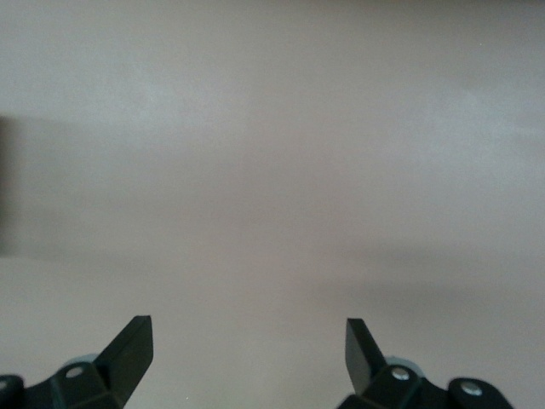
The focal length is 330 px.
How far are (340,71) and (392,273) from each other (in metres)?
0.363

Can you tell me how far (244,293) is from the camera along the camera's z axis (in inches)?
23.75

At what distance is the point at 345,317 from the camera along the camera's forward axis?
0.606 metres

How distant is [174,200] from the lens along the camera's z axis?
0.582 meters

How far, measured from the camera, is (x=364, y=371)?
11.8 cm

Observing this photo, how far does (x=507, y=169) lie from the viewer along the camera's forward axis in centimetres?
56.3

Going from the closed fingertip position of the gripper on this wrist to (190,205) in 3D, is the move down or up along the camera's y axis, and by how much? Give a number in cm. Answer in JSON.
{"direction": "up", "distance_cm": 6.0}

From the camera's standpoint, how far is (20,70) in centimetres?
55.6

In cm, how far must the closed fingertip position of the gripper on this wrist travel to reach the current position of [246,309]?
46.5

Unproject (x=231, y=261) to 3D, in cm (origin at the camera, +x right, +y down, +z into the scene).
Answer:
(-7.8, 10.0, 59.5)

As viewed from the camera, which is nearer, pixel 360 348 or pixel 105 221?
pixel 360 348

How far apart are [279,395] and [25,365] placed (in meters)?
0.496

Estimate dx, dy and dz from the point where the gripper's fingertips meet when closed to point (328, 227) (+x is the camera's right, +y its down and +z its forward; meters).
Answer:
(0.105, -0.021, 0.420)

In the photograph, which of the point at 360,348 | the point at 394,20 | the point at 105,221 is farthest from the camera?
the point at 105,221

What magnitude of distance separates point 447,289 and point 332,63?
17.63 inches

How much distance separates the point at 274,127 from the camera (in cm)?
56.1

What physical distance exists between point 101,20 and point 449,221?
685mm

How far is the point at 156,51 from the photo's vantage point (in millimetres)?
547

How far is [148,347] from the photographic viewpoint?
0.483 feet

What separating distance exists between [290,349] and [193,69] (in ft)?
1.740

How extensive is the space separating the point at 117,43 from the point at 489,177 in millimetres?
672

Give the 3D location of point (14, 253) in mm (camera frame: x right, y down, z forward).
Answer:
(-479, 88, 601)

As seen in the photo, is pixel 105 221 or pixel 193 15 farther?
pixel 105 221

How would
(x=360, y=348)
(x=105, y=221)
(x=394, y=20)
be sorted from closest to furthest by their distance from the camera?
(x=360, y=348) < (x=394, y=20) < (x=105, y=221)

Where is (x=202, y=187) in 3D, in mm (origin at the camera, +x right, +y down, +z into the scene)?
(-127, -33, 578)

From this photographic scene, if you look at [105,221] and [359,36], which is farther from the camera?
[105,221]

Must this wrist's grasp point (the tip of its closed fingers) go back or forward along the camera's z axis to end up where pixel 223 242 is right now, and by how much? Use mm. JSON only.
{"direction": "forward", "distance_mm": 427}
